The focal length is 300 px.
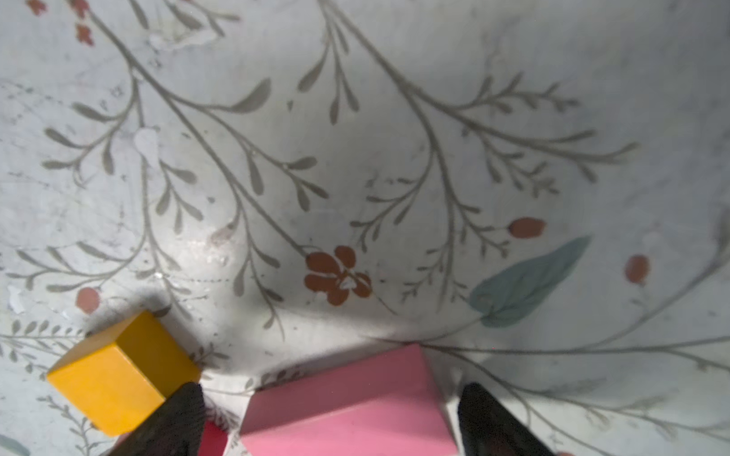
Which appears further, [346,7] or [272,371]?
[272,371]

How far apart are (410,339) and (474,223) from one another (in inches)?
1.50

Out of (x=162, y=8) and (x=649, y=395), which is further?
(x=649, y=395)

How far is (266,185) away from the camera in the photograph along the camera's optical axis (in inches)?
2.91

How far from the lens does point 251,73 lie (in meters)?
0.064

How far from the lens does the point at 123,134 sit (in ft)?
0.223

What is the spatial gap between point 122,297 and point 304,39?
88 millimetres

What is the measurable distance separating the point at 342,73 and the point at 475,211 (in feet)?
0.144

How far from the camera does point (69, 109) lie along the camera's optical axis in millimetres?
65

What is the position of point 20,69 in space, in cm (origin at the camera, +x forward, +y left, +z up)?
(6.2, 8.0, 3.5)

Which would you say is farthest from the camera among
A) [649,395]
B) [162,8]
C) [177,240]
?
[649,395]

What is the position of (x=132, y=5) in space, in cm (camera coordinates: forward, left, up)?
(5.8, 4.9, 4.4)

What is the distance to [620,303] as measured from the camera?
0.089 m

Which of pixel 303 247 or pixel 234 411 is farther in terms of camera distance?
pixel 234 411

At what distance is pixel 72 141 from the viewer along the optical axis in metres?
0.068

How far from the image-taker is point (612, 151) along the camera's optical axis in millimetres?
73

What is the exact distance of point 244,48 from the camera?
0.204ft

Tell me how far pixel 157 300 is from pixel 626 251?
0.130 m

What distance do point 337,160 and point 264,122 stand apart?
0.019 meters

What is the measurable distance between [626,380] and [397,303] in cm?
7.3

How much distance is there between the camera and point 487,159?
7.3cm

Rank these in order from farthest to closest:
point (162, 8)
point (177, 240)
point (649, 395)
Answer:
point (649, 395) → point (177, 240) → point (162, 8)

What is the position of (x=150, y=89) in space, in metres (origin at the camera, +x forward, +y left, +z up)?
(0.064, 0.049, 0.030)
